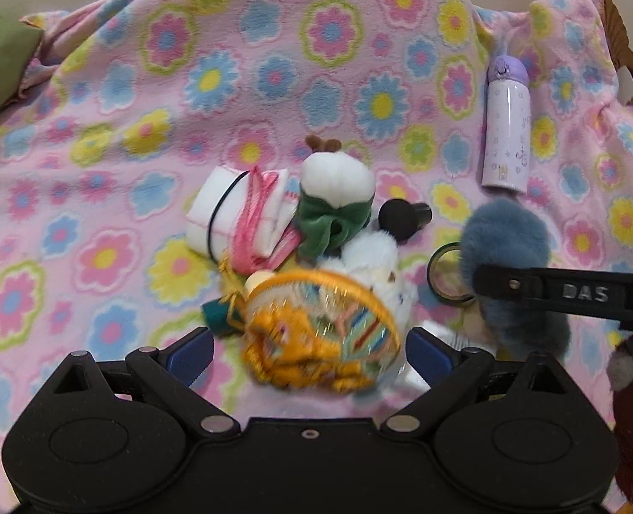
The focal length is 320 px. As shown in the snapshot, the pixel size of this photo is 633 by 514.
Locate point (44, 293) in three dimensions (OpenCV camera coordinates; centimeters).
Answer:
(-21.3, 2.9, 17.7)

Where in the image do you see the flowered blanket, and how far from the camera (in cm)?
(110, 121), 26.9 cm

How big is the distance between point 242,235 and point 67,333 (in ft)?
0.489

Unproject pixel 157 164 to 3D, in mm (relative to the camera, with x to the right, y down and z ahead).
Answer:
(-162, -94, 283)

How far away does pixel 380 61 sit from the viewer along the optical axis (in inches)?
11.58

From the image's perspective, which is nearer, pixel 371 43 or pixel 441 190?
pixel 371 43

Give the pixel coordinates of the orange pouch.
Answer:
(324,333)

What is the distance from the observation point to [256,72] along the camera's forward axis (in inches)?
11.13

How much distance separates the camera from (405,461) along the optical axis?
0.049m

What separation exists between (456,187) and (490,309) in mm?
224

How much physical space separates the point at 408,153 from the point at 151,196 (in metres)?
0.284

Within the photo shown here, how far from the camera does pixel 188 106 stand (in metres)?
0.279

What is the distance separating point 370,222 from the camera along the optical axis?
0.290 meters

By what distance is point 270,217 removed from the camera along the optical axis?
214 mm

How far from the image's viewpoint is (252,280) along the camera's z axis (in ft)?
0.633

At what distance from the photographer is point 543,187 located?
33.5 cm

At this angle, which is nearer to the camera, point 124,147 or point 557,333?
point 557,333

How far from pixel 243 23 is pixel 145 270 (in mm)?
266

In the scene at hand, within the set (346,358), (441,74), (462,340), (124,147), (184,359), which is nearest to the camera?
(184,359)
